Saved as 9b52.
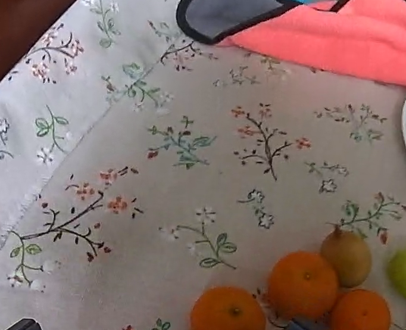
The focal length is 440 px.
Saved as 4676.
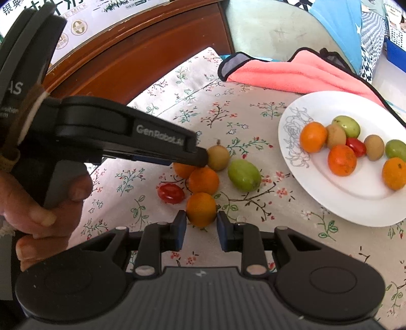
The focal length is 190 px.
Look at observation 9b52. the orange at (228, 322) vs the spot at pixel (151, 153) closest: orange at (228, 322)
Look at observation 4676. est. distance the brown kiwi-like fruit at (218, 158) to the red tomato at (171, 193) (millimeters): 61
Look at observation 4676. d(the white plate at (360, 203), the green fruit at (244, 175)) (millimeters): 119
